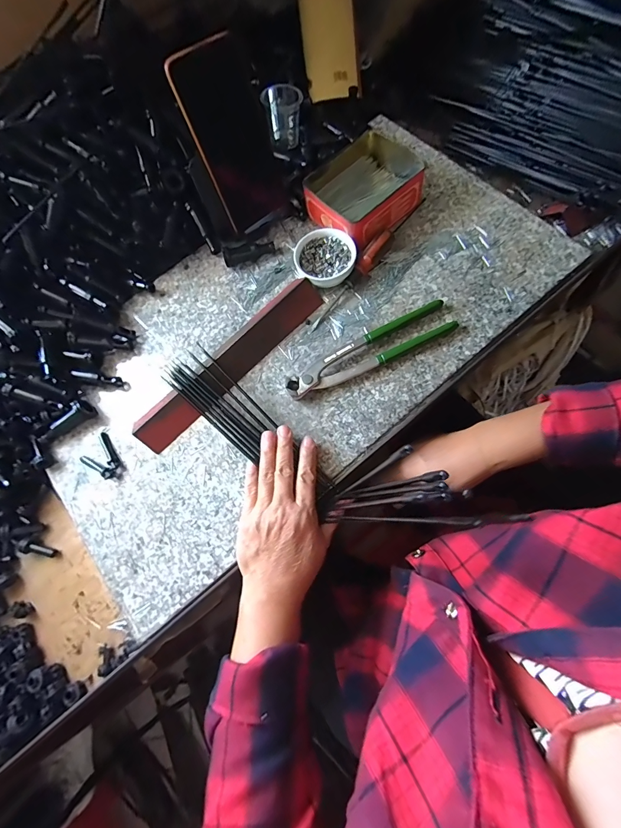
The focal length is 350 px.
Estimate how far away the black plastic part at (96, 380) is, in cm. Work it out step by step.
Edges: (70, 376), (129, 385)
True span across the view ≈ 7.2 cm
Span in the image = √((129 − 70)² + (385 − 376)²) = 60 px
Depth = focal length × true span ÷ span in the image = 350 × 7.2 ÷ 60 = 42.0 cm
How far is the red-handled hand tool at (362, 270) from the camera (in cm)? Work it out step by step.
Edges: (391, 232), (311, 333)
True span across the view ≈ 15.1 cm
Span in the image = √((391 − 311)² + (333 − 232)²) = 129 px
Depth = focal length × true span ÷ span in the image = 350 × 15.1 ÷ 129 = 41.0 cm
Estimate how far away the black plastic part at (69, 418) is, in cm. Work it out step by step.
Edges: (41, 437), (93, 406)
True span across the view ≈ 7.0 cm
Span in the image = √((93 − 41)² + (437 − 406)²) = 61 px
Depth = focal length × true span ÷ span in the image = 350 × 7.0 ÷ 61 = 40.2 cm
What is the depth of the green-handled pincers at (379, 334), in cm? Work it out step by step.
Edges: (294, 399), (456, 321)
True span across the view ≈ 19.8 cm
Span in the image = √((456 − 294)² + (399 − 321)²) = 180 px
Depth = focal length × true span ÷ span in the image = 350 × 19.8 ÷ 180 = 38.5 cm
